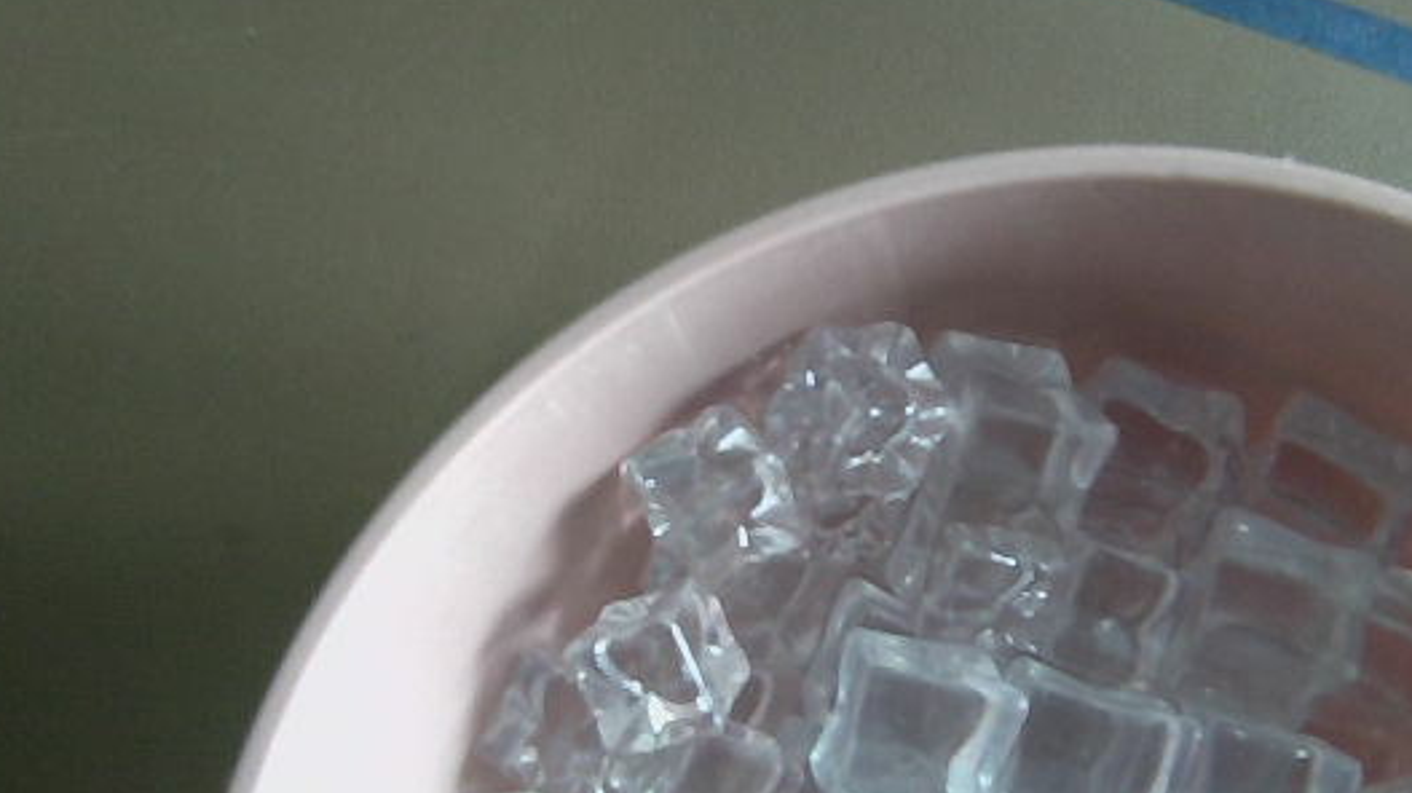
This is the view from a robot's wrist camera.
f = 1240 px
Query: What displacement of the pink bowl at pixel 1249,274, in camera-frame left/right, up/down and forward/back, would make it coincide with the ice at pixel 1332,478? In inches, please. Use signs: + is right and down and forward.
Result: [0.9, 1.0, 1.2]
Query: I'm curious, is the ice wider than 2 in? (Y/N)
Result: N
